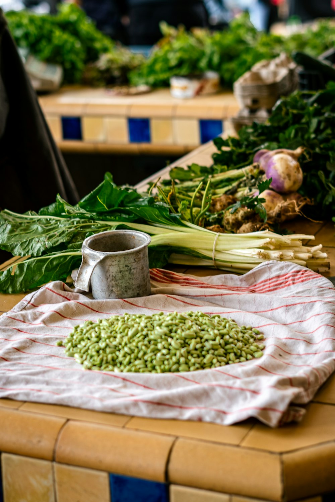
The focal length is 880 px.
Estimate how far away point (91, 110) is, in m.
2.63
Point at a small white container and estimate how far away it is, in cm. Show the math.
Position in the image: (194, 85)
Edge pixels: (170, 89), (219, 81)
Size in the image = sqrt((219 - 170)^2 + (89 - 81)^2) = 50 px
True size ≈ 15.3 cm
Distance from the camera = focal length * true size / size in the image = 880 * 15.3 / 50 = 269.3 cm
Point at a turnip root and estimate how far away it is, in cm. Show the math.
Position in the image: (281, 168)
Edge pixels: (263, 149), (299, 187)
Size in the image = sqrt((299 - 263)^2 + (187 - 149)^2) = 52 px
True size ≈ 10.0 cm
Distance from the camera = focal length * true size / size in the image = 880 * 10.0 / 52 = 169.2 cm
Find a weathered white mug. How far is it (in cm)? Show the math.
Position in the image: (115, 265)
Edge pixels: (75, 283), (147, 250)
Size in the image = sqrt((147 - 75)^2 + (283 - 250)^2) = 79 px
True size ≈ 13.2 cm
Distance from the camera = focal length * true size / size in the image = 880 * 13.2 / 79 = 147.0 cm
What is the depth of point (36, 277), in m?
1.51
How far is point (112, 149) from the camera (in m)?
2.65
